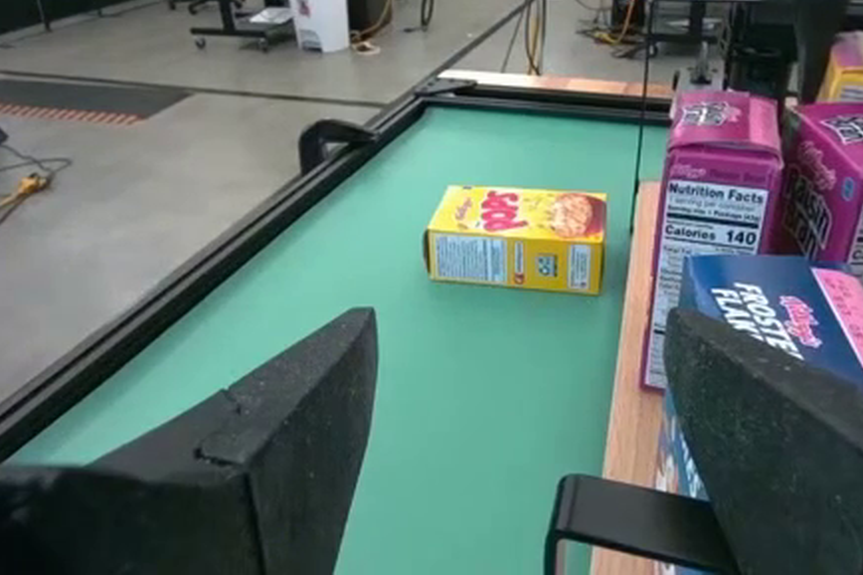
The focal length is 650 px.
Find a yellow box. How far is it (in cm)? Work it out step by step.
Position in the image: (510, 237)
Edge pixels: (427, 230), (603, 244)
Size in the image = sqrt((603 - 427)**2 + (244 - 230)**2) = 177 px
True size ~ 11.9 cm
Depth = focal length * true size / size in the image = 650 * 11.9 / 177 = 43.7 cm
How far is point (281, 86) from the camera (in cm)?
293.2
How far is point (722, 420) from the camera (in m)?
0.09
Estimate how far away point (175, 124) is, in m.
2.64
